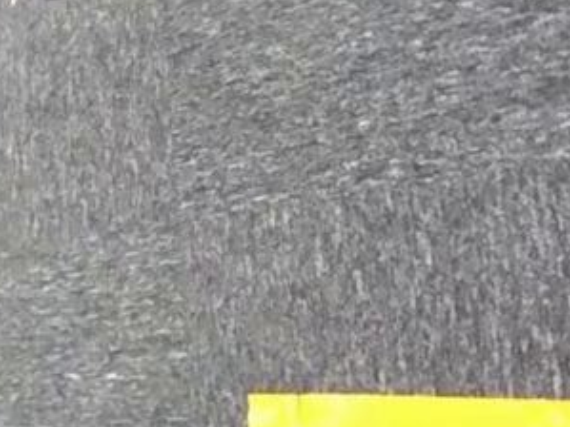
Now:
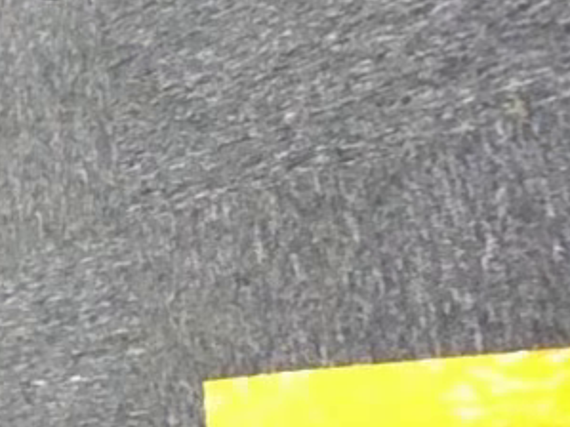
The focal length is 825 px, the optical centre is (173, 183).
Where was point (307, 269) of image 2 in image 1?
[371, 288]
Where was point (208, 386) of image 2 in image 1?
[253, 399]
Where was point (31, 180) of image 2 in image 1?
[78, 165]
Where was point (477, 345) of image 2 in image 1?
[555, 389]
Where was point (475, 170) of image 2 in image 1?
[568, 201]
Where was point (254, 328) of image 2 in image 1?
[308, 344]
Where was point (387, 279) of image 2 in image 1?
[460, 308]
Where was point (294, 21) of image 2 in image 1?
[377, 23]
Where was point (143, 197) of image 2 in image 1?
[197, 194]
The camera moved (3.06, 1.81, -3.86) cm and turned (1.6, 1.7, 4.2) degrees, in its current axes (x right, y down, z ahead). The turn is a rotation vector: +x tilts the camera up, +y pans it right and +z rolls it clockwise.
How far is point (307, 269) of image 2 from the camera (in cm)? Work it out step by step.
Match in image 1: (371, 288)
Lens distortion: small
With the camera's turn undone = (371, 288) rotated by (-1.6, -1.7, -4.2) degrees = (354, 297)
Parallax in x = 354 - 307 = 47 px
Pixels from centre = 354 - 173 = 181 px
Depth = (focal length * move right - pixels from centre * move ahead) / parallax = (825 * 3.06 - 181 * (-3.86)) / 47 = (2524.5 - (-698.66)) / 47 = 3223.16 / 47 = 68.6 cm
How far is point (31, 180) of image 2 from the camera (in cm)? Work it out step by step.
Match in image 1: (78, 165)
Lens distortion: small
With the camera's turn undone = (78, 165) rotated by (-1.6, -1.7, -4.2) degrees = (53, 196)
Parallax in x = 53 - 31 = 22 px
Pixels from centre = 53 - 173 = -120 px
Depth = (focal length * move right - pixels from centre * move ahead) / parallax = (825 * 3.06 - (-120) * (-3.86)) / 22 = (2524.5 - 463.2) / 22 = 2061.3 / 22 = 93.7 cm
